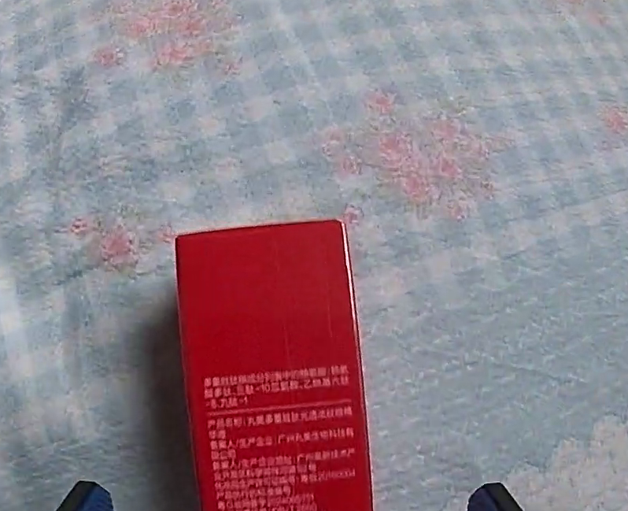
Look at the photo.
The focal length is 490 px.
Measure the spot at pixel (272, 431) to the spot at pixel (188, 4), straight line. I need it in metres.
Roughly 0.155 metres
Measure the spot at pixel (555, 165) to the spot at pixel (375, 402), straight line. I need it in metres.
Roughly 0.110 metres
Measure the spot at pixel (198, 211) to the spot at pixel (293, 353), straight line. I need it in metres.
Roughly 0.064 metres
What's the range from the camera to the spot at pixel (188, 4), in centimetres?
Roughly 16.3 centimetres
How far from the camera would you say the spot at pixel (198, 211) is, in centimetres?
Roughly 14.4 centimetres
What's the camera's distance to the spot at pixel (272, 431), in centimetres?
Roughly 9.5 centimetres
